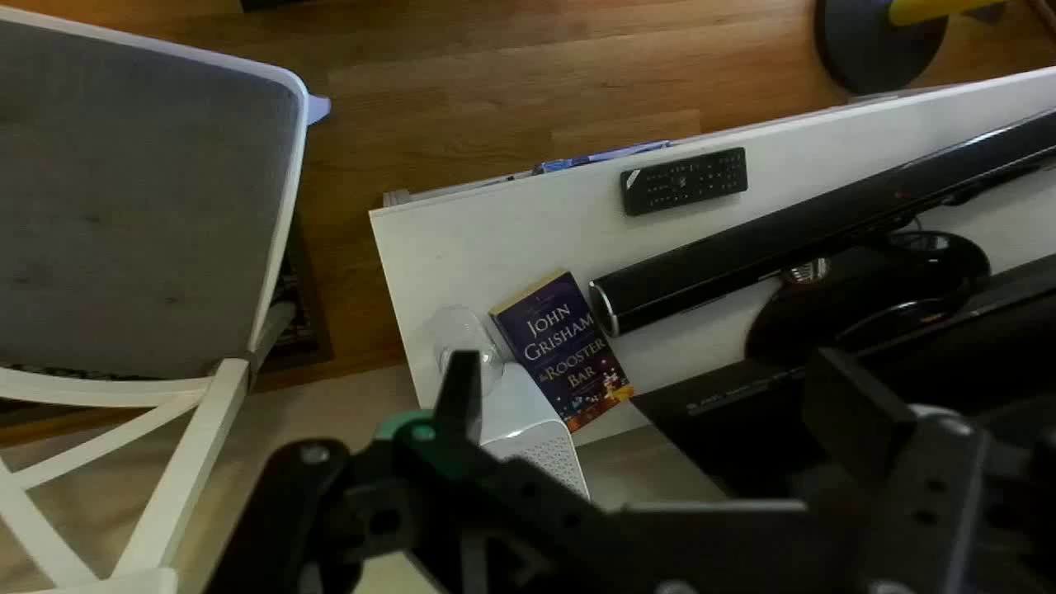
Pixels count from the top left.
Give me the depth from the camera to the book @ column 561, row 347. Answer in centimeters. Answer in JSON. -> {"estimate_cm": 74.2}
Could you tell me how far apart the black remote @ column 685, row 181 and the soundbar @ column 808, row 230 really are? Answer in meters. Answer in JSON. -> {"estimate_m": 0.163}
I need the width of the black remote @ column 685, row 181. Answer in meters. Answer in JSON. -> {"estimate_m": 0.056}
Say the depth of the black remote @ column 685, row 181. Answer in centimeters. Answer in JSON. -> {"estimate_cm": 73.2}
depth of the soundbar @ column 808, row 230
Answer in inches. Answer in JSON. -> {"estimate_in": 29.1}
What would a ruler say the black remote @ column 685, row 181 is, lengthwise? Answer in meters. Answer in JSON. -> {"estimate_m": 0.162}
